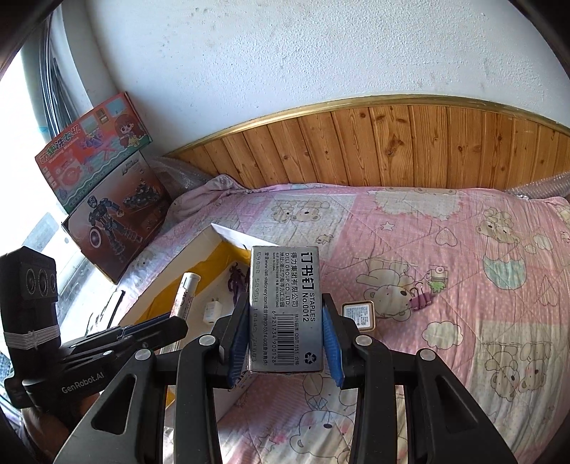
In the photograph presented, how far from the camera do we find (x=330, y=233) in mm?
464

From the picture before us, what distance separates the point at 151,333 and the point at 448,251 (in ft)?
1.445

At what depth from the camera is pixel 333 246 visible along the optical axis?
1.424 feet

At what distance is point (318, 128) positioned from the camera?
485 millimetres

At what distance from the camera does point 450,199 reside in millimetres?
396

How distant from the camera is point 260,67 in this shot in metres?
0.414

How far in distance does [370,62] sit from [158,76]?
0.668 m

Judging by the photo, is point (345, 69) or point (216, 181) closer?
point (345, 69)

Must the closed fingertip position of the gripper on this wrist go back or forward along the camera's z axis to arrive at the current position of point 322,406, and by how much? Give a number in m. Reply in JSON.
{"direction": "forward", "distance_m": 0.103}

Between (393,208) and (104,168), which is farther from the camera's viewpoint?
(104,168)

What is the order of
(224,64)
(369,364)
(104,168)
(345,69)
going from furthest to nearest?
(104,168), (224,64), (345,69), (369,364)

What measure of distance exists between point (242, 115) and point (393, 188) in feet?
1.489

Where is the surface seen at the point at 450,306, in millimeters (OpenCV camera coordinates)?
(255, 99, 257)

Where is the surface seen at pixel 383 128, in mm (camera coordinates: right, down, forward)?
(224, -257, 415)

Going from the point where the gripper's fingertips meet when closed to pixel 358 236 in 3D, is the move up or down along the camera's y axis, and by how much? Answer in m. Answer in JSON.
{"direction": "up", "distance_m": 0.048}

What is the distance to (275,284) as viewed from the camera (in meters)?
0.112

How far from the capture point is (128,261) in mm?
697

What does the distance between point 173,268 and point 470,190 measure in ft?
2.245

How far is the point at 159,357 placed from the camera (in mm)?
67

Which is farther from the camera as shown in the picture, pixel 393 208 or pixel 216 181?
pixel 216 181

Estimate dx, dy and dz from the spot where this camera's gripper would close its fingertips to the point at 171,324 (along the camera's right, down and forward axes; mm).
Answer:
(-86, 25, 12)

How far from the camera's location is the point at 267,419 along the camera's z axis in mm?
236

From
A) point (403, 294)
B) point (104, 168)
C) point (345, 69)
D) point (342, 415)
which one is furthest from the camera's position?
point (104, 168)

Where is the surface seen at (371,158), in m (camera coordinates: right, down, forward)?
(0.214, -0.206, 0.487)

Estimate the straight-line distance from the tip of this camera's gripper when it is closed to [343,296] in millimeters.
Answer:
244

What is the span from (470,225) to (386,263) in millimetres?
215

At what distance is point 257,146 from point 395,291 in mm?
528
